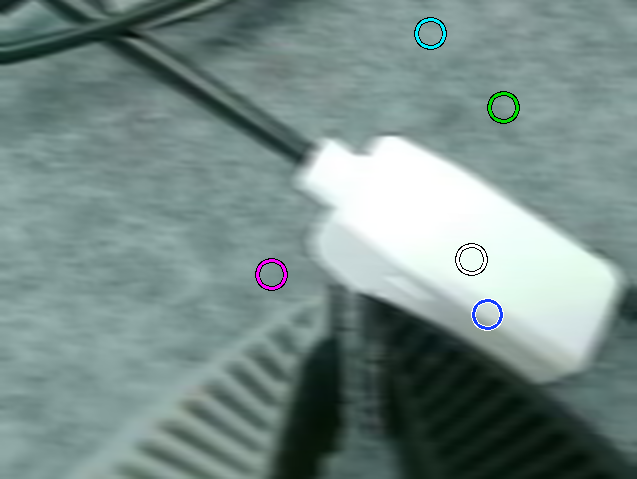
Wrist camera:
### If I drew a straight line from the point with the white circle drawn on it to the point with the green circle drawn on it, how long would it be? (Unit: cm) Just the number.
5.5

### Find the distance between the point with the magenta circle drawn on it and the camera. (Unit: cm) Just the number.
17.4

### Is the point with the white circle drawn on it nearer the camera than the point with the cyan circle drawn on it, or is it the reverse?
point with the white circle drawn on it

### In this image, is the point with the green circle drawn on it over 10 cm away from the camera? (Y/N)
Y.

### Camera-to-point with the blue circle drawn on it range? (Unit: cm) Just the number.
15.0

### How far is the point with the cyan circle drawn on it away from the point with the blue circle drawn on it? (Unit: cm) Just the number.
7.3

